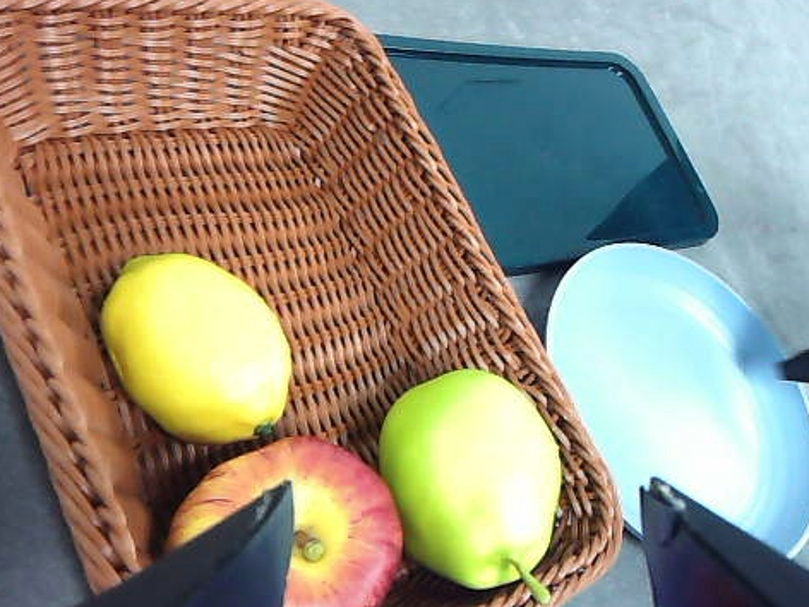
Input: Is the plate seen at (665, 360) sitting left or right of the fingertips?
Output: right
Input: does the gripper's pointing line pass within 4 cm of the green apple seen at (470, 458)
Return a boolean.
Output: false
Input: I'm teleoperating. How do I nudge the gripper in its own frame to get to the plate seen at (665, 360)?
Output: right by 11.9 cm / down by 10.0 cm / forward by 32.5 cm
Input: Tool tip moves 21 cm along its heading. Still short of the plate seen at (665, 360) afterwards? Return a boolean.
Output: true
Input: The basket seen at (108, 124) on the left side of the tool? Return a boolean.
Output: true
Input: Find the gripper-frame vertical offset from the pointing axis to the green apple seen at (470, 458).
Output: down by 6.2 cm
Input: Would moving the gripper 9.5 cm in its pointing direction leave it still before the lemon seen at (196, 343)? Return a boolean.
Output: true
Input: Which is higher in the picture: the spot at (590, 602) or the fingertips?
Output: the fingertips
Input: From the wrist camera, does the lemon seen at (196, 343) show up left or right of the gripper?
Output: left
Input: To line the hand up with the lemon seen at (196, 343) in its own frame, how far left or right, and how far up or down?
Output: left by 9.5 cm / down by 2.1 cm
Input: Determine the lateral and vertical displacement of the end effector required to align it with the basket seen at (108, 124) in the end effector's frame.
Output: left by 16.0 cm / up by 4.4 cm
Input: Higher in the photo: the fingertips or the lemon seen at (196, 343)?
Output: the lemon seen at (196, 343)
